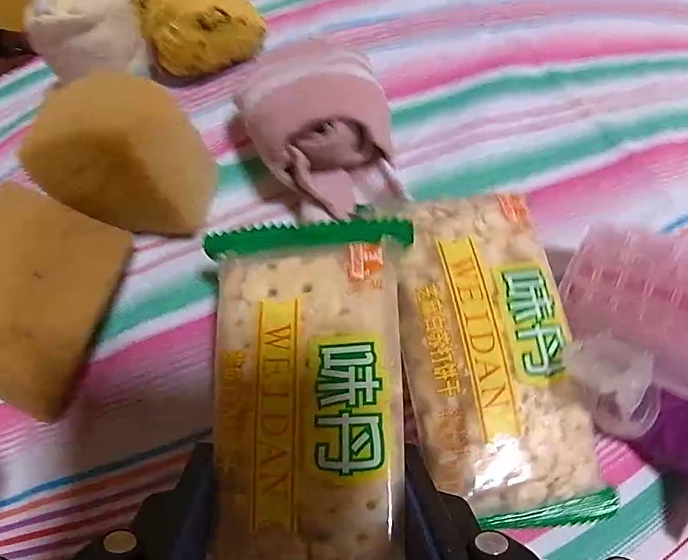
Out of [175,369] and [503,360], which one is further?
[175,369]

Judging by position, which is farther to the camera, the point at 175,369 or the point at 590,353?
the point at 175,369

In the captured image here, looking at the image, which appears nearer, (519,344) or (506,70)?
(519,344)

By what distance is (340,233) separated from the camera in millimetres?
121

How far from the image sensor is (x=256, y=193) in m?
0.173

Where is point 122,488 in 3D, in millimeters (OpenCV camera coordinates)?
(-69, 64, 119)

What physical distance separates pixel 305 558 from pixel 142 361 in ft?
0.286

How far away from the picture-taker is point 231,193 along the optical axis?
0.571ft

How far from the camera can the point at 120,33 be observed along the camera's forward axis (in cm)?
18.3

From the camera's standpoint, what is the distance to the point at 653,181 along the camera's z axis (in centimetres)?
17.0

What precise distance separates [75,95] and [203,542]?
0.445 ft

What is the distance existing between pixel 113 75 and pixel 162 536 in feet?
0.422

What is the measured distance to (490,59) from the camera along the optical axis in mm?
209

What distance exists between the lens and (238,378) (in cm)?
10.8

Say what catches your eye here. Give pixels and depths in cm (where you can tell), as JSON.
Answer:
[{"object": "pink hair-roller pack", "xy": [668, 312]}, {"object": "cracker packet", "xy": [305, 401], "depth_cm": 10.3}, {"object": "striped tablecloth", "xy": [601, 75], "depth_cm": 20.4}]

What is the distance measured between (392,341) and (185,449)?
7.2 centimetres

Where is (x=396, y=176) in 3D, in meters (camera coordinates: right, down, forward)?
(0.019, -0.038, 0.163)

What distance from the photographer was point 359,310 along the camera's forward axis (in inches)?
4.39
